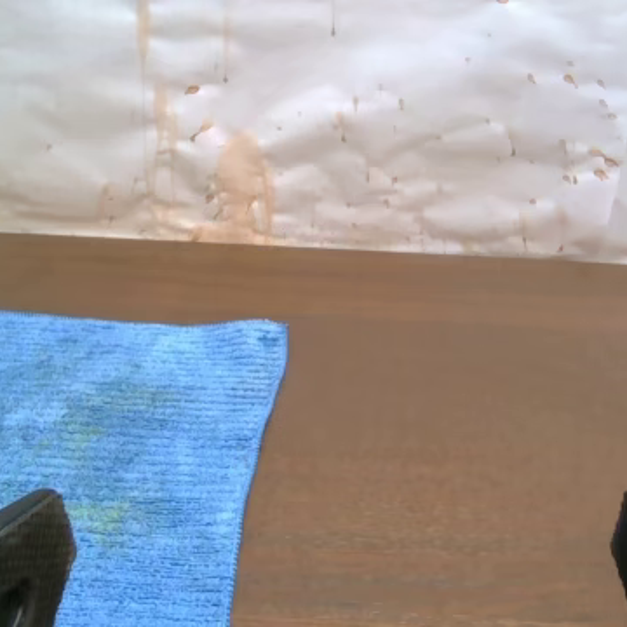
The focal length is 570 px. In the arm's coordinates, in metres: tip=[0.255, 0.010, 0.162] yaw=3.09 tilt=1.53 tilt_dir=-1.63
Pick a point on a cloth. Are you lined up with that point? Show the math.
Cloth: pixel (14, 403)
Going straight down, the gripper lands: below the picture
Error right in the picture ~ -0.214 m
Error up in the picture ~ 0.216 m
Picture right, in the arm's axes = (cos(yaw), sin(yaw)) = (cos(3.09), sin(3.09)) = (-0.999, 0.052)
Picture up, in the arm's axes = (-sin(yaw), cos(yaw)) = (-0.052, -0.999)
Move = error right * picture right + error up * picture up = -0.214 * (-0.999, 0.052) + 0.216 * (-0.052, -0.999) = (0.203, -0.227) m
Goal = tip + move = (0.255, 0.010) + (0.203, -0.227) = (0.458, -0.217) m
Length of the move = sqrt(0.203**2 + (-0.227)**2) = 0.305 m
Lined up (within 0.02 m)? 0.305 >= 0.02, so no
